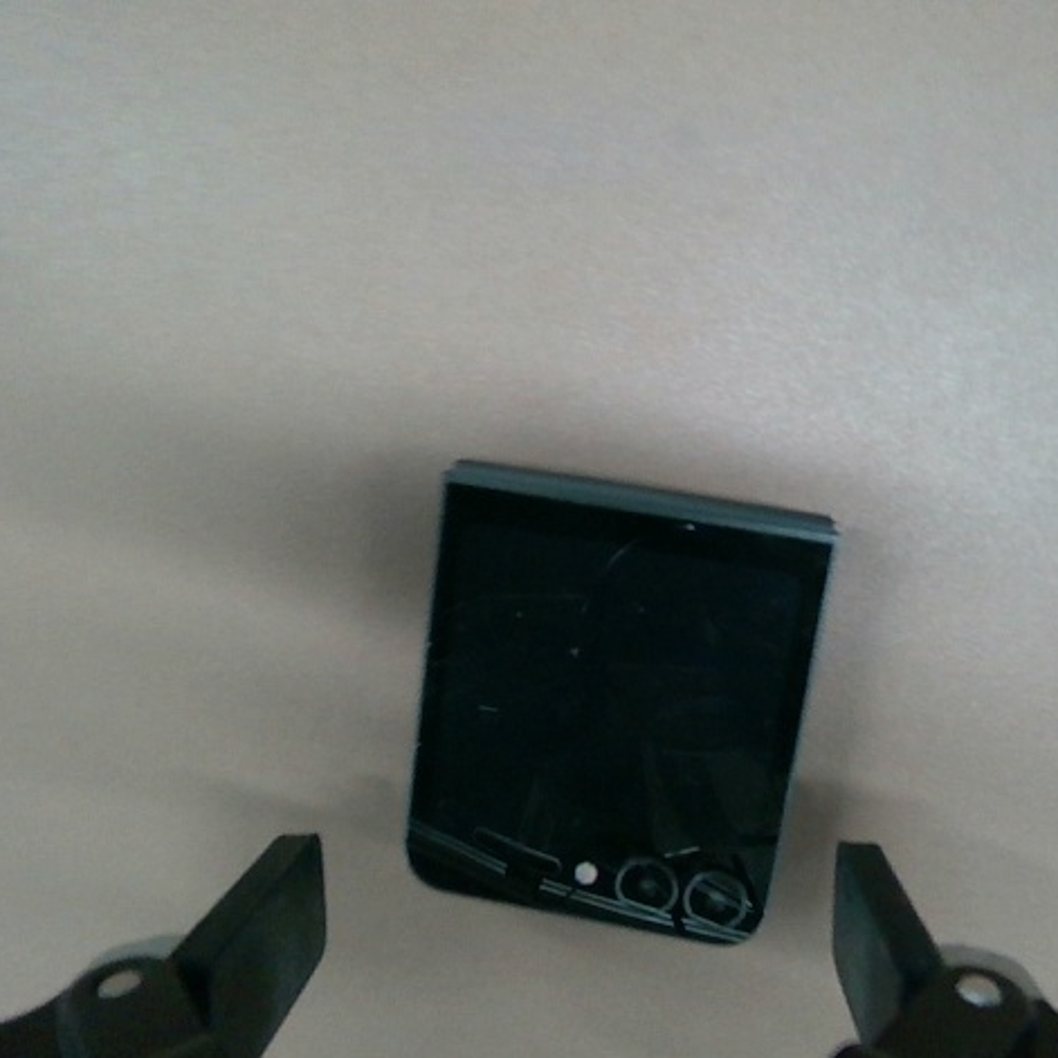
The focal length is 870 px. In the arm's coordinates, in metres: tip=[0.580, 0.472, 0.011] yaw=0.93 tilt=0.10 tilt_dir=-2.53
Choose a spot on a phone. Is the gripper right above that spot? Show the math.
Phone: at (614, 710)
Spot straight below the gripper: (587, 854)
Gap right in the picture ≈ 0.005 m
Gap up in the picture ≈ 0.029 m
Picture right, in the arm's axes = (cos(yaw), sin(yaw)) = (cos(0.93), sin(0.93)) = (0.598, 0.802)
Picture up, in the arm's axes = (-sin(yaw), cos(yaw)) = (-0.802, 0.598)
Move = gap right · picture right + gap up · picture up = 0.005 · (0.598, 0.802) + 0.029 · (-0.802, 0.598) = (-0.020, 0.021) m
Goal = tip + move = (0.580, 0.472) + (-0.020, 0.021) = (0.560, 0.493) m
Length of the move = √((-0.020)² + 0.021²) = 0.029 m
Lined up (within 0.02 m)? 0.029 ≥ 0.02, so no
